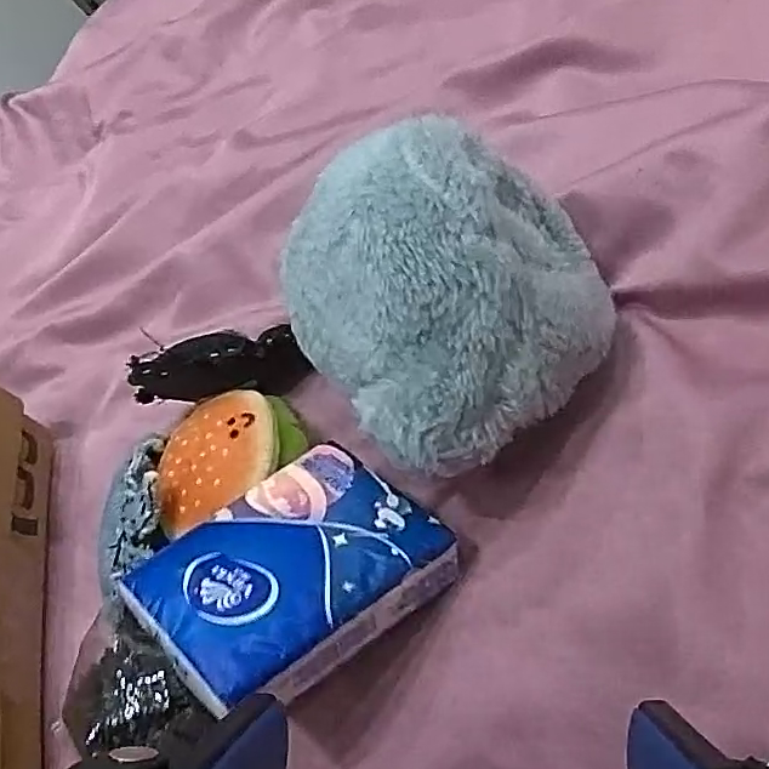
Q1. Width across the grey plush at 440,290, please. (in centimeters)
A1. Something like 6.8 cm.

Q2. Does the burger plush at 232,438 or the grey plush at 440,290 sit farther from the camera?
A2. The burger plush is more distant.

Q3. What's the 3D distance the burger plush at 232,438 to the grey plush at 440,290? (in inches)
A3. They're about 3.7 in apart.

